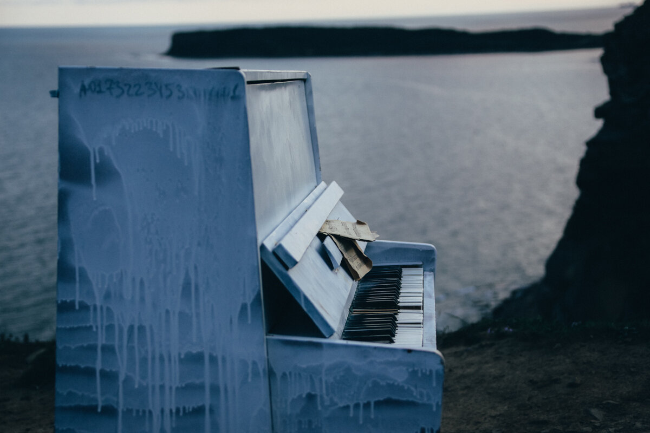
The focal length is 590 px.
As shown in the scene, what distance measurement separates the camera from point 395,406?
262 centimetres

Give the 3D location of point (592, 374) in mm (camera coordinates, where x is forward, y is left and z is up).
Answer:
(5047, -2310, -1367)

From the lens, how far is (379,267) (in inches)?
162

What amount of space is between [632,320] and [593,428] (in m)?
2.69

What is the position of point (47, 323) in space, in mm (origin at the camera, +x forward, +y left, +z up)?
(11359, 5389, -2087)

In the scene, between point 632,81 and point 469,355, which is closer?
point 469,355

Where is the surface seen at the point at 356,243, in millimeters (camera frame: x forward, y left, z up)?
(3668, -199, -168)

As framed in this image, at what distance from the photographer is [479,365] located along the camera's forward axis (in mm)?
5848

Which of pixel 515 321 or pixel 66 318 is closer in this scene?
pixel 66 318

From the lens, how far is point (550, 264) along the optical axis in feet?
33.8

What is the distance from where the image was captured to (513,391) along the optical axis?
517 cm

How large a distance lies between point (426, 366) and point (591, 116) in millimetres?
46712

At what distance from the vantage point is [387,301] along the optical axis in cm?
335

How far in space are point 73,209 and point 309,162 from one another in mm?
1647

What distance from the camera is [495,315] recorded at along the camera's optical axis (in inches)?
449

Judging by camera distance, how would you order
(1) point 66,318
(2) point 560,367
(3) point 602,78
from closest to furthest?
(1) point 66,318
(2) point 560,367
(3) point 602,78

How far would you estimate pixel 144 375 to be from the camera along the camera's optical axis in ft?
9.16

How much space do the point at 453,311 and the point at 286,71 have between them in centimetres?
905

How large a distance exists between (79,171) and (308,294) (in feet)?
3.96

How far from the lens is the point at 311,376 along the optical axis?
266cm

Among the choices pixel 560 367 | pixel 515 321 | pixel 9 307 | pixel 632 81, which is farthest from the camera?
pixel 9 307

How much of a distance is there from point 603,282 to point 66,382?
25.2ft
